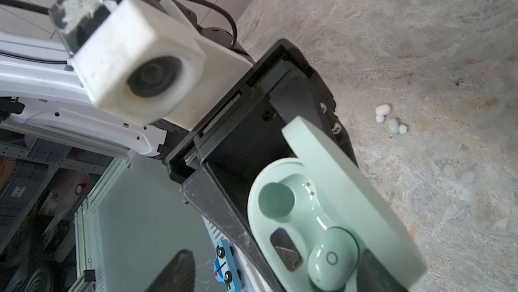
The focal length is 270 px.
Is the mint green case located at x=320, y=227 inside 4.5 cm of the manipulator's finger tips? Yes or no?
Yes.
